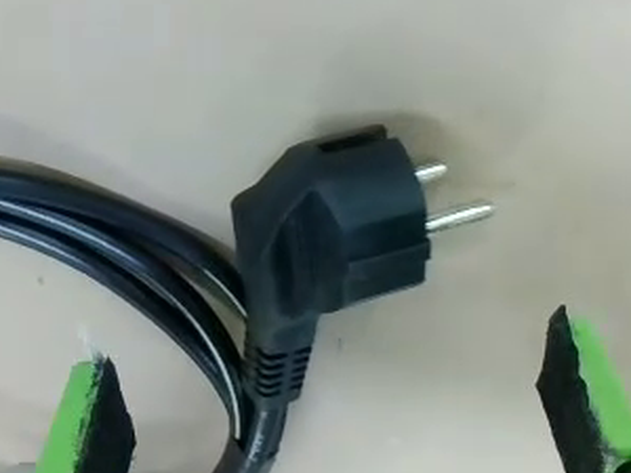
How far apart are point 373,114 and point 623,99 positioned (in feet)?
0.201

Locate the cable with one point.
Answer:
(87, 223)

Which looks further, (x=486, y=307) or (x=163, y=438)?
(x=163, y=438)

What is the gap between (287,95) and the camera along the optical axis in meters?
0.170

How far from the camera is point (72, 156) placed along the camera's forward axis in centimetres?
17.7

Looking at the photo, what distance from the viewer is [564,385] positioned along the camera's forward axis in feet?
0.437

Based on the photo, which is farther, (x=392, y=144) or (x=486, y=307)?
(x=486, y=307)

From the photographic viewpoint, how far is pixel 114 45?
162 mm

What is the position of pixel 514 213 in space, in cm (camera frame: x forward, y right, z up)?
(18.7, 5.0, 0.5)

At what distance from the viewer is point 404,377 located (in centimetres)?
21.5

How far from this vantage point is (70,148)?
17.5cm

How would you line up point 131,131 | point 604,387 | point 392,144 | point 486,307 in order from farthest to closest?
point 486,307
point 131,131
point 392,144
point 604,387

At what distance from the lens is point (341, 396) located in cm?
21.9

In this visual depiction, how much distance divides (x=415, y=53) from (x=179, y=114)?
5.5 cm

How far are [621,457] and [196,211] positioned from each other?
0.117m

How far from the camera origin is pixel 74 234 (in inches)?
6.97

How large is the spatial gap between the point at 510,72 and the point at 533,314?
0.231 feet

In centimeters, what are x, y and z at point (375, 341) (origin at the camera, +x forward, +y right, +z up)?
(20.8, 1.7, -2.9)
